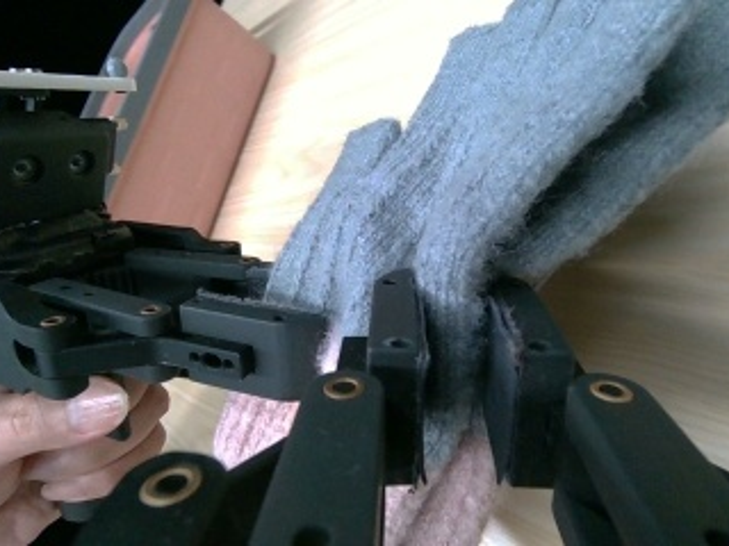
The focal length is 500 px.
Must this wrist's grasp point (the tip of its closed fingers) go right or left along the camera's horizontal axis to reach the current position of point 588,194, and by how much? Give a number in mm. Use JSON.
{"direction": "right", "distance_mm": 23}

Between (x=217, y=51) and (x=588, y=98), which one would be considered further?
(x=217, y=51)

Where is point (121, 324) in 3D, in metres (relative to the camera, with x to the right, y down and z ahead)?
(-0.067, 0.014, 0.141)

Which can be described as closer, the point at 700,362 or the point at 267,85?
the point at 700,362

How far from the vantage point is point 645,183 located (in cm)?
7.9

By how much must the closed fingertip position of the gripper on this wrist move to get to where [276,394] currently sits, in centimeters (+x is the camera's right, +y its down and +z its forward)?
(-4.0, 2.7, 2.7)

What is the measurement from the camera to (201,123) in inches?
14.88

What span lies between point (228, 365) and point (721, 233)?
5.32 inches

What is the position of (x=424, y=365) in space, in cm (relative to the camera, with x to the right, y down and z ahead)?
(1.0, 1.5, 7.8)

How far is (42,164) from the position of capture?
0.564 ft

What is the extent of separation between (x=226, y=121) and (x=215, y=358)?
0.295 metres

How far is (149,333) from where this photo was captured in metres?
0.138

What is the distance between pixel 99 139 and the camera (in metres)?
0.187

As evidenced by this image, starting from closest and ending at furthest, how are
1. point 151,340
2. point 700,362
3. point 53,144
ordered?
point 700,362 → point 151,340 → point 53,144

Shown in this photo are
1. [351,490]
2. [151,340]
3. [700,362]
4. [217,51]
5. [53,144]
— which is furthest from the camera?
[217,51]

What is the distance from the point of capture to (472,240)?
9.1 centimetres

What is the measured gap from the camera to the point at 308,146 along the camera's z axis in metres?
0.318

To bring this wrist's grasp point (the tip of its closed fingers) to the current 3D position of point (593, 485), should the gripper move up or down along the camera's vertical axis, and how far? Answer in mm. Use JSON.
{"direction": "down", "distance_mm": 21}

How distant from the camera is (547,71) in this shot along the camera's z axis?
0.091 metres

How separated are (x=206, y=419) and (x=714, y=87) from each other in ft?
0.952

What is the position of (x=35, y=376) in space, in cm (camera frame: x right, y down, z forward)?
(-9.0, 2.8, 14.1)

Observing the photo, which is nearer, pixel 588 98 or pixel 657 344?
pixel 588 98

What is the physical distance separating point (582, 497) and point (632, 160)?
54 mm

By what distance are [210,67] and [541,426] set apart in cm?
38.3

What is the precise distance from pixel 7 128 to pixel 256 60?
27.8 centimetres

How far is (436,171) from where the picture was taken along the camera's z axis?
0.123 metres

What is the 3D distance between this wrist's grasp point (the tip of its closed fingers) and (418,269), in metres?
0.011
